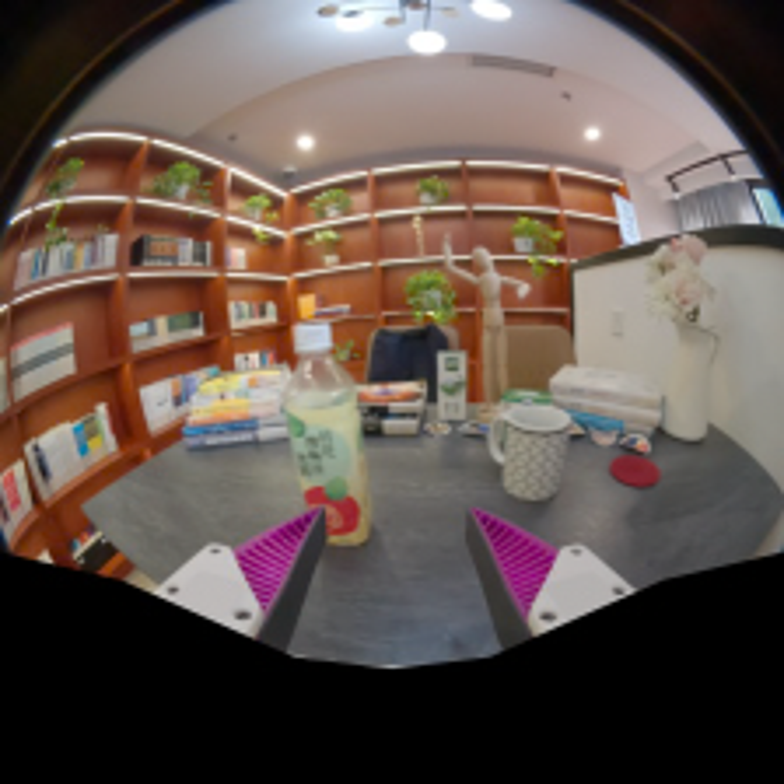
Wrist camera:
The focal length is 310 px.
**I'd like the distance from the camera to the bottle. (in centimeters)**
Roughly 23.3 cm

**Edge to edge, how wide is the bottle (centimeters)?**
Roughly 6.0 cm

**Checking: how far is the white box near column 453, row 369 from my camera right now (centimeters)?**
Roughly 56.6 cm

